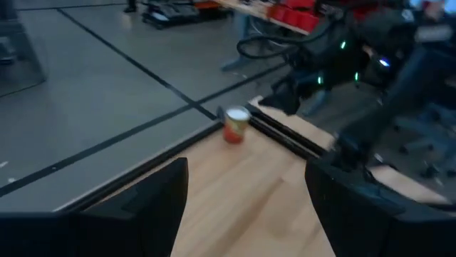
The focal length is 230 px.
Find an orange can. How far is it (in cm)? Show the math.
Pixel: (236, 113)
Edges: (235, 142), (238, 106)
Size in pixels = sqrt((238 - 235)^2 + (142 - 106)^2) = 36 px
True size: about 11.2 cm
Distance = focal length * true size / size in pixels = 230 * 11.2 / 36 = 71.6 cm
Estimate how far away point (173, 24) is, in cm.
434.5
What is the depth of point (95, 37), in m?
3.494
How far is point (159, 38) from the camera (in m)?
3.816
